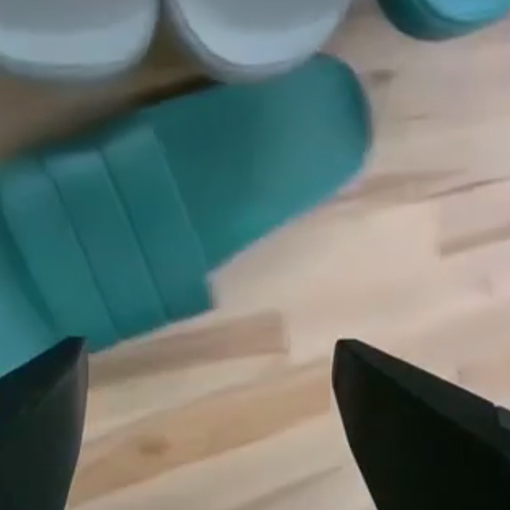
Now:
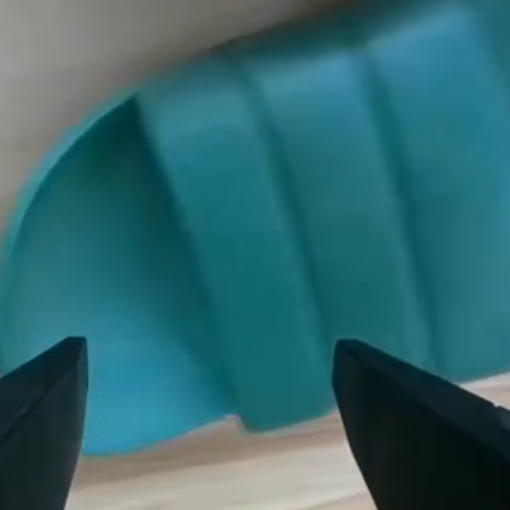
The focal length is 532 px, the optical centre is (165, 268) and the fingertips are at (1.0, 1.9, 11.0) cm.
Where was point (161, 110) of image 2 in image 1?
[5, 185]
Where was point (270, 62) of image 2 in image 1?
[57, 158]
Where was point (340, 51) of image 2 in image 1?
[91, 152]
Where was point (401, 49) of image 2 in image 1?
[122, 152]
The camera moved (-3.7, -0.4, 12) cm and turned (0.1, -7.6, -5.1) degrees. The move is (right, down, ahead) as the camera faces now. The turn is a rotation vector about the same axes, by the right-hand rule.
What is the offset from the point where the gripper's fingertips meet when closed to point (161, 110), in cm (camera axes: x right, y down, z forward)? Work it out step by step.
Match in image 1: (5, 185)
Lens distortion: small
Corrected for the turn = (5, 185) rotated by (-0.1, 7.6, 5.1) degrees = (87, 178)
Parallax in x = 87 - 161 = -74 px
Pixels from centre = 87 - 165 = -78 px
Depth = (focal length × move right - pixels from centre × move ahead) / parallax = (532 × (-3.7) - (-78) × 12) / (-74) = (-1968.4 - (-936)) / (-74) = -1032.4 / (-74) = 14.0 cm
Right of the camera = (x - centre x) × depth / focal length = (161 - 165) × 14.0 / 532 = -0.1 cm
Down from the camera = (y - centre y) × depth / focal length = (110 - 268) × 14.0 / 532 = -4.2 cm
From the fingertips = (right, down, depth) - fingertips = (-0.1, -4.2, 14.0) - (1.0, 1.9, 11.0) = (-1.1, -6.1, 3.0) cm
Would the fingertips close on that exact spot? no
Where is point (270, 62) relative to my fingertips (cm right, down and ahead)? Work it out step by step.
Match in image 1: (57, 158)
Lens distortion: small
Corrected for the turn = (57, 158) rotated by (-0.1, 7.6, 5.1) degrees = (139, 155)
Parallax in x = 139 - 270 = -131 px
Pixels from centre = 139 - 165 = -26 px
Depth = (focal length × move right - pixels from centre × move ahead) / parallax = (532 × (-3.7) - (-26) × 12) / (-131) = (-1968.4 - (-312)) / (-131) = -1656.4 / (-131) = 12.6 cm
Right of the camera = (x - centre x) × depth / focal length = (270 - 165) × 12.6 / 532 = 2.5 cm
Down from the camera = (y - centre y) × depth / focal length = (62 - 268) × 12.6 / 532 = -4.9 cm
From the fingertips = (right, down, depth) - fingertips = (2.5, -4.9, 12.6) - (1.0, 1.9, 11.0) = (1.5, -6.8, 1.6) cm
Would the fingertips close on that exact spot? no
